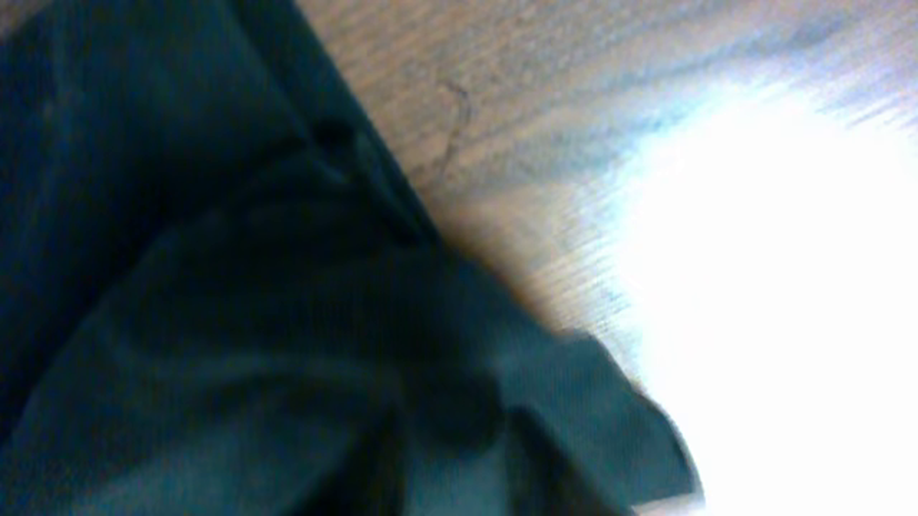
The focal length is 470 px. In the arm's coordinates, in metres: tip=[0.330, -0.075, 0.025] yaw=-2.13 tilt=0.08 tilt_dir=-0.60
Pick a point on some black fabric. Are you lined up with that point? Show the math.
Black fabric: pixel (268, 363)
Where the gripper would land: (454, 370)
Gap right in the image ≈ -0.042 m
Gap up in the image ≈ 0.008 m
Image right, in the arm's axes = (cos(yaw), sin(yaw)) = (cos(-2.13), sin(-2.13)) = (-0.531, -0.848)
Image up, in the arm's axes = (-sin(yaw), cos(yaw)) = (0.848, -0.531)
Move = gap right × image right + gap up × image up = -0.042 × (-0.531, -0.848) + 0.008 × (0.848, -0.531) = (0.029, 0.031) m
New position = tip + move = (0.330, -0.075) + (0.029, 0.031) = (0.359, -0.044) m
Distance to move = √(0.029² + 0.031²) = 0.042 m
Lined up (within 0.02 m)? 0.042 ≥ 0.02, so no
